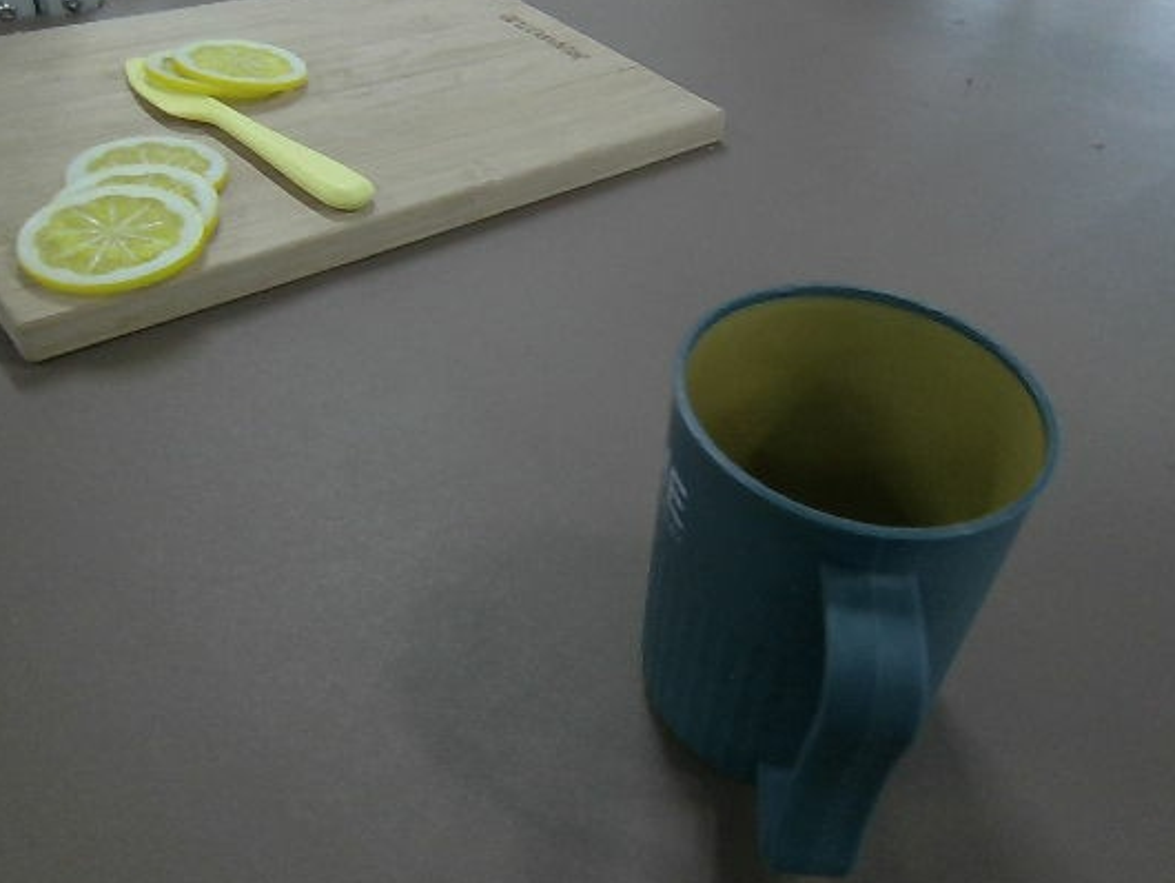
<question>how long the cup is?</question>
<answer>119mm</answer>
